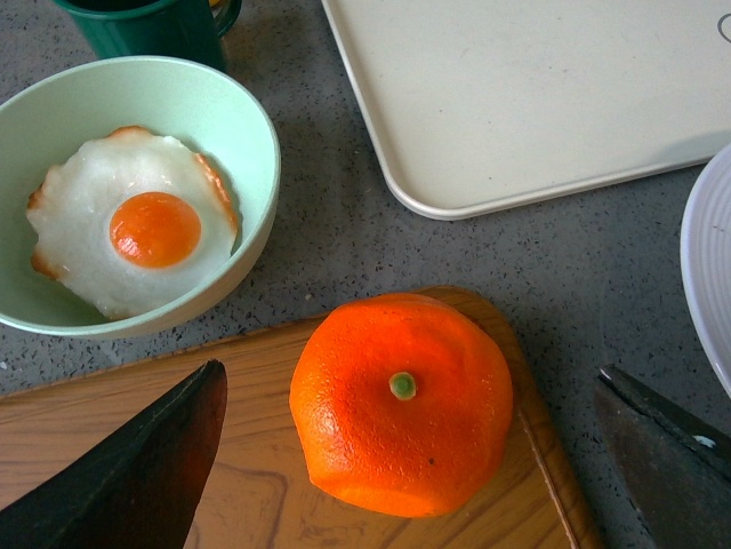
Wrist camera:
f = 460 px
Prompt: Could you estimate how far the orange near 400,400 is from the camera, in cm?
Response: roughly 13.0 centimetres

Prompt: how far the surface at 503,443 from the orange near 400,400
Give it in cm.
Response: roughly 3.6 centimetres

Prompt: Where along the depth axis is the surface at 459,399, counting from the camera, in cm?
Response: roughly 13.1 centimetres

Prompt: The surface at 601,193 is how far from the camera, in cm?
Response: roughly 24.8 centimetres

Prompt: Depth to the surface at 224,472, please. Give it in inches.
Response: roughly 6.9 inches

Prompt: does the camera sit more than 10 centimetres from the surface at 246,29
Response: yes

